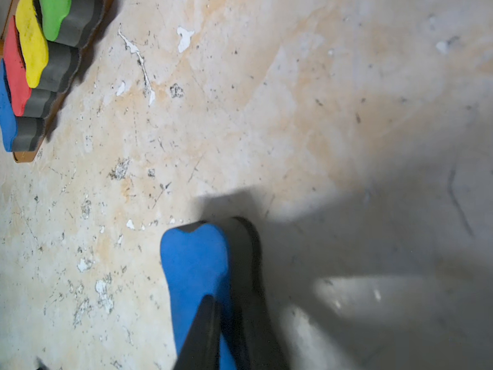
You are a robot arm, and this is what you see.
To line the gripper up with the yellow eraser seen at (x=31, y=34), it needs to move 124 mm left.
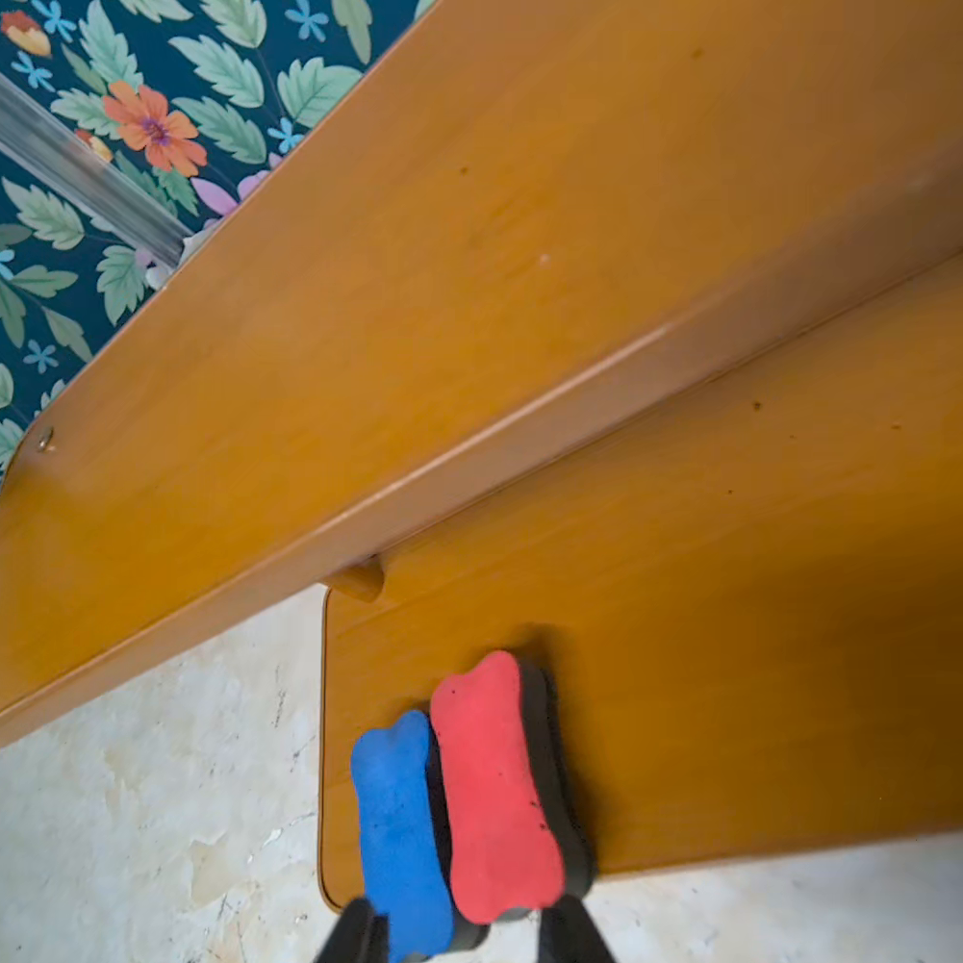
To line the gripper up with the blue eraser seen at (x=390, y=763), it needs to move 19 mm left.
